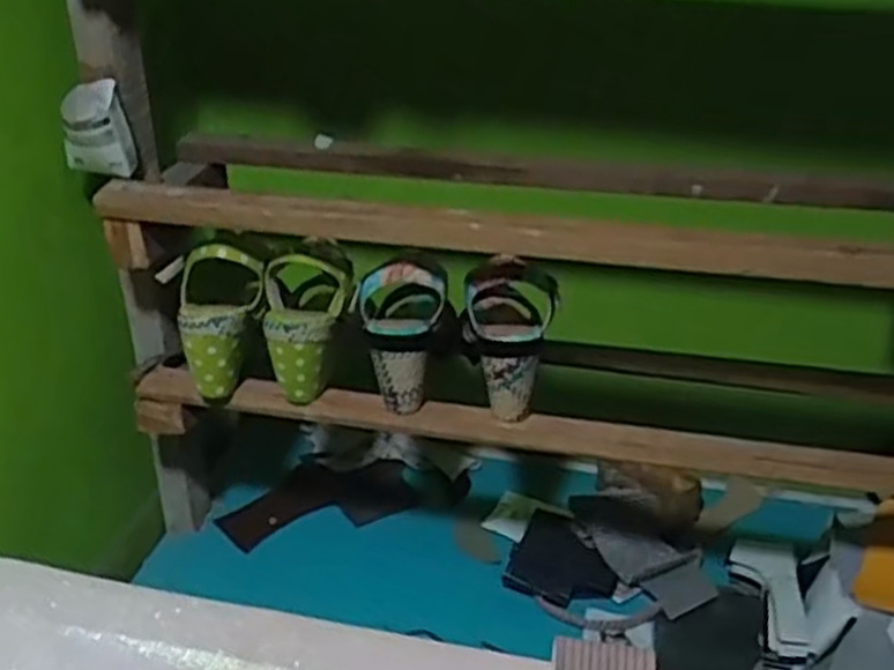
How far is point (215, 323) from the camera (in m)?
0.806
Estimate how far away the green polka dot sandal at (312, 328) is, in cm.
84.4
